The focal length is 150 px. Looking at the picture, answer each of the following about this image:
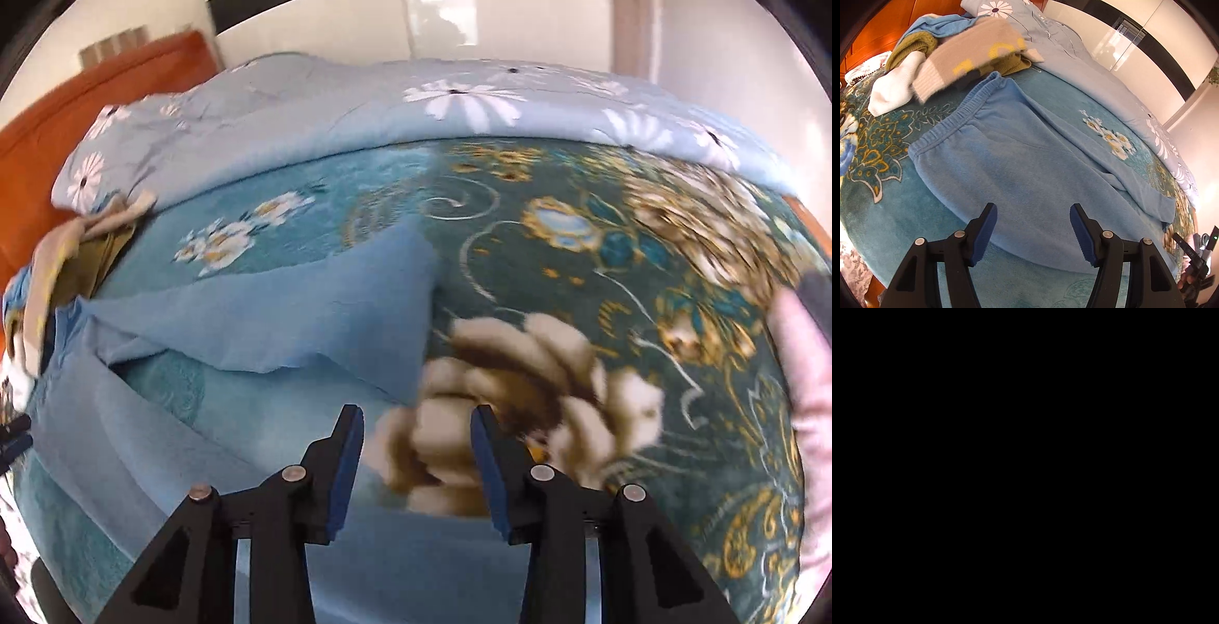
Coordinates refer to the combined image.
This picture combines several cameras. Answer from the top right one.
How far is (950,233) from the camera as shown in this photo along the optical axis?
0.124 meters

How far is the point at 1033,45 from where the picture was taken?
0.436 m

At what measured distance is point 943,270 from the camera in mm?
99

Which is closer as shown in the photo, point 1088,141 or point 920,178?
point 920,178

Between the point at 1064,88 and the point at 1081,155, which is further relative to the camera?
the point at 1064,88

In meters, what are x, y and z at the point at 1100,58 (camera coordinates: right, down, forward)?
(0.788, -1.233, 1.181)

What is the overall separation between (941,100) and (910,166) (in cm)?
14.7

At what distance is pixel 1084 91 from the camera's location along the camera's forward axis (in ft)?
1.511

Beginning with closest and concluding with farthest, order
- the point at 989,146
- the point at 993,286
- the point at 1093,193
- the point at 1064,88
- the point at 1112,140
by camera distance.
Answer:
1. the point at 993,286
2. the point at 989,146
3. the point at 1093,193
4. the point at 1112,140
5. the point at 1064,88

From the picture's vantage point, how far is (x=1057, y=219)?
0.182 meters

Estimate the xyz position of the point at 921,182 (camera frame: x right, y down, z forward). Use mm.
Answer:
(-131, 18, 136)

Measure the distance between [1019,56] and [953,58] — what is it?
0.238 metres

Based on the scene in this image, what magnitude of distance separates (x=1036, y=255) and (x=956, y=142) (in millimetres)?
176

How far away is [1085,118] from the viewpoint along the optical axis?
0.373 metres

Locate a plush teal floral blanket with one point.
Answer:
(887, 213)

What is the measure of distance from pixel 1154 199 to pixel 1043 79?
0.502 metres

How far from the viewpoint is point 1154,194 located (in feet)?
1.012

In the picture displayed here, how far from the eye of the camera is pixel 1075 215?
9.8cm
